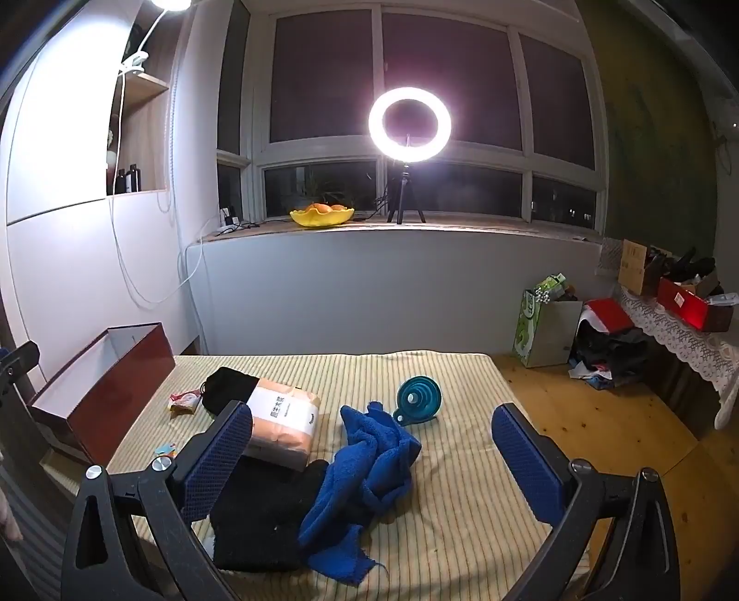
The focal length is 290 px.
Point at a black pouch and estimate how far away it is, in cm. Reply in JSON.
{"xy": [227, 389], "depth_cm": 39.5}
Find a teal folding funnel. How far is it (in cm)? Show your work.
Pixel: (418, 398)
Endpoints: (414, 424), (423, 376)
Apparent size = √((423 − 414)² + (424 − 376)²) = 49 px
Actual size ≈ 6.7 cm
Depth = focal length × actual size ÷ apparent size = 290 × 6.7 ÷ 49 = 39.7 cm
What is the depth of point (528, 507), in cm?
22.2
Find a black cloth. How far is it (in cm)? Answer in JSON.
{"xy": [263, 523], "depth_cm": 19.4}
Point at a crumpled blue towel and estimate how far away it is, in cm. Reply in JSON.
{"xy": [370, 481], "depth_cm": 24.4}
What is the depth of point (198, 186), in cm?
81.4
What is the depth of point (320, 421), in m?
0.366
